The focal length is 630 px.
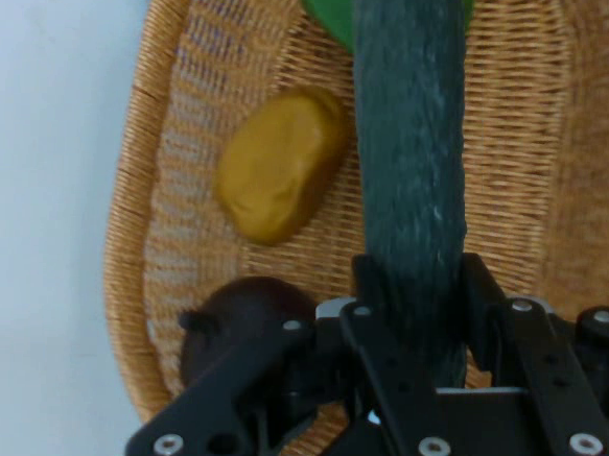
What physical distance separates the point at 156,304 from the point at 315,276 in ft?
0.284

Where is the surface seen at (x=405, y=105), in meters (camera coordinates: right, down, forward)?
(0.028, -0.034, 0.174)

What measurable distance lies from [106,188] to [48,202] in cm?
3.4

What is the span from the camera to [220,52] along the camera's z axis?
34.2 centimetres

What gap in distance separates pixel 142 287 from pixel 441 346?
0.640ft

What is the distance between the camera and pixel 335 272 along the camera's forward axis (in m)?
0.319

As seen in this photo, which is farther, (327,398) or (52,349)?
(52,349)

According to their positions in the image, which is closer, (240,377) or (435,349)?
(240,377)

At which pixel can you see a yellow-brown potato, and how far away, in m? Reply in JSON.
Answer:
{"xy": [281, 167], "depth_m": 0.301}

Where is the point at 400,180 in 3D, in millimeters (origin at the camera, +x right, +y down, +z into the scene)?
(27, -14, 177)

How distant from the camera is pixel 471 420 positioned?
11.3 centimetres

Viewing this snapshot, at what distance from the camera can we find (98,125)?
1.307ft

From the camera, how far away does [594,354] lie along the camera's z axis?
14.5 centimetres

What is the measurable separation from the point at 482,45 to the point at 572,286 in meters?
0.119

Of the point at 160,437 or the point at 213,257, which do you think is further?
the point at 213,257

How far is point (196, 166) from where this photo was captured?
344 millimetres

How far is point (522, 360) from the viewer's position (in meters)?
0.120

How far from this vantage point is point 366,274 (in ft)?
0.588

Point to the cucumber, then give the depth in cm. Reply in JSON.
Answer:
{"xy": [411, 147], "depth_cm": 17.5}
